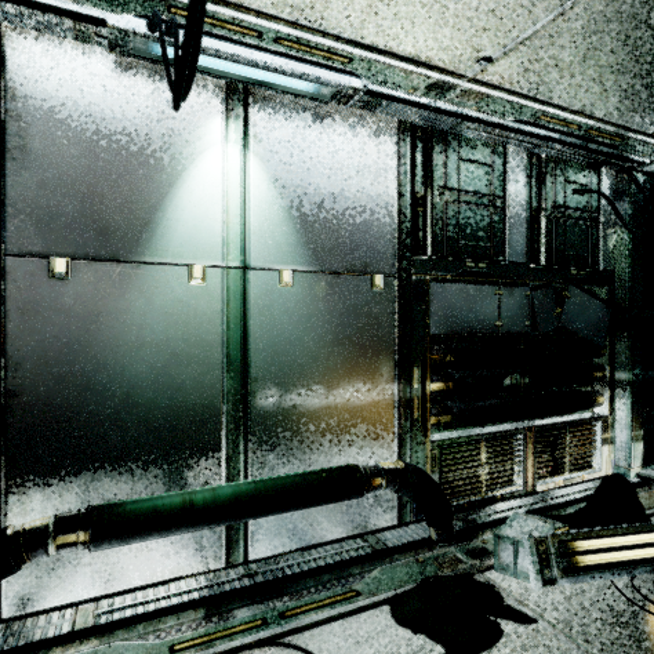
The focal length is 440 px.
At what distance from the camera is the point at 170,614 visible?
3.38 metres

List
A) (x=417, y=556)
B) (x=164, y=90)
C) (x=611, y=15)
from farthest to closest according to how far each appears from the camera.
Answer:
1. (x=417, y=556)
2. (x=164, y=90)
3. (x=611, y=15)

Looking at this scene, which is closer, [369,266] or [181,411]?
[181,411]

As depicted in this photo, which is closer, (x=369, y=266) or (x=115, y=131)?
(x=115, y=131)

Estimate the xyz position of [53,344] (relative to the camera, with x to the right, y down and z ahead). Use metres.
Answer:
(-2.07, 0.13, 3.47)

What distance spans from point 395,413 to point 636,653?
102 inches

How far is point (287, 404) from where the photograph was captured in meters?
4.21

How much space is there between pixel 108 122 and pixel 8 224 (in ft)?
3.56

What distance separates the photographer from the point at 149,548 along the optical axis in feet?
12.3

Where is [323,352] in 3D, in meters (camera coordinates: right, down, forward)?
(-0.02, 0.25, 4.35)

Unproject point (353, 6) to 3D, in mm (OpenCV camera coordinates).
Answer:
(193, -2233, 3038)

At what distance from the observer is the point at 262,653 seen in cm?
300

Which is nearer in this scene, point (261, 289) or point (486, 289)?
point (261, 289)

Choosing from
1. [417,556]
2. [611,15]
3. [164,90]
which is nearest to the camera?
[611,15]

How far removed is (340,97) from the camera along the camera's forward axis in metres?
4.11

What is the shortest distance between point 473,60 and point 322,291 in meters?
2.40

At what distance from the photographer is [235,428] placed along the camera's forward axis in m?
4.02

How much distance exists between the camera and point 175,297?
3.81 meters

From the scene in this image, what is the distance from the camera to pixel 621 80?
3.86m

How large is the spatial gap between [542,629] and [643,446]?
432cm

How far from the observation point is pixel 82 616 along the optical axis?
134 inches

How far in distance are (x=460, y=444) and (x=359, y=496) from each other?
6.03ft

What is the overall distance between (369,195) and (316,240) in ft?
2.57
